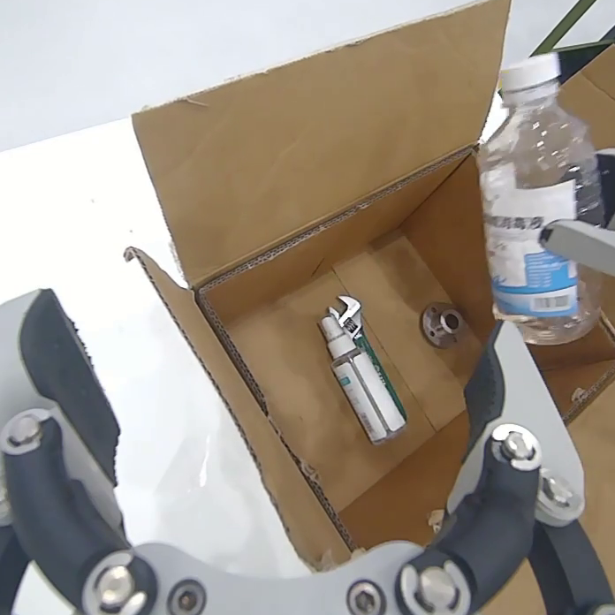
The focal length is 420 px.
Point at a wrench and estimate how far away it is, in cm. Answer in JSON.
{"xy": [351, 314], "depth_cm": 47.3}
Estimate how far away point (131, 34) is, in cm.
128.8
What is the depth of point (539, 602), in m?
0.245
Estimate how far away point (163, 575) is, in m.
0.059
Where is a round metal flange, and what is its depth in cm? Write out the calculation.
Position in the image: (440, 325)
Edge pixels: (429, 306), (455, 343)
Size in pixels = sqrt((455 - 429)^2 + (343 - 306)^2) = 45 px
Actual size: about 5.3 cm
Distance from the camera = focal length * actual size / size in pixels = 420 * 5.3 / 45 = 49.5 cm
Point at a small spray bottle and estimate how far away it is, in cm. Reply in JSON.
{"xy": [361, 384], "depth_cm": 42.7}
